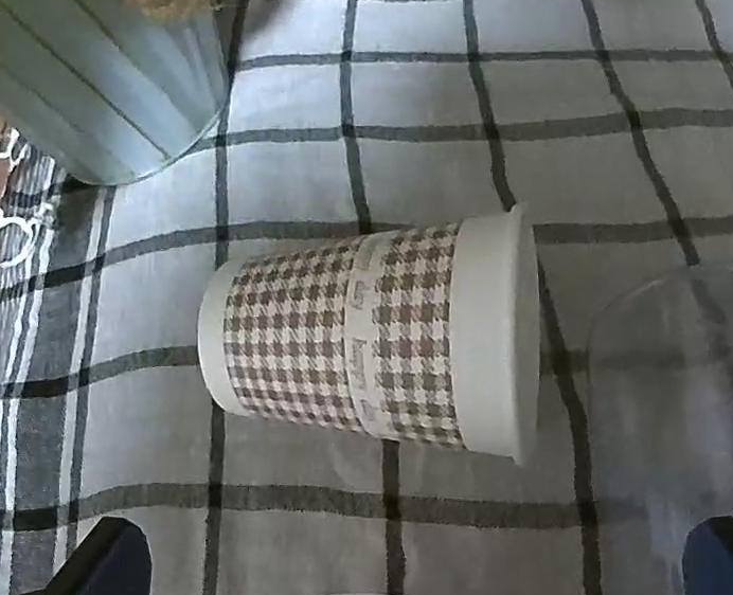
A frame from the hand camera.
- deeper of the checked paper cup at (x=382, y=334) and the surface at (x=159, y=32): The surface at (x=159, y=32)
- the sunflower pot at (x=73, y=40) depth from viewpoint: 20.3 cm
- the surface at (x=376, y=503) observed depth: 19.6 cm
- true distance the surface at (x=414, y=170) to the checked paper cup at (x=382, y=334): 11.5 cm
